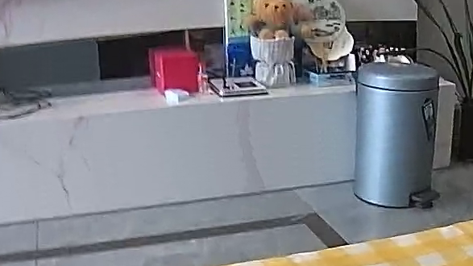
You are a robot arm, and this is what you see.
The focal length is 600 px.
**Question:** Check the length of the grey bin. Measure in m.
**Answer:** 0.4 m

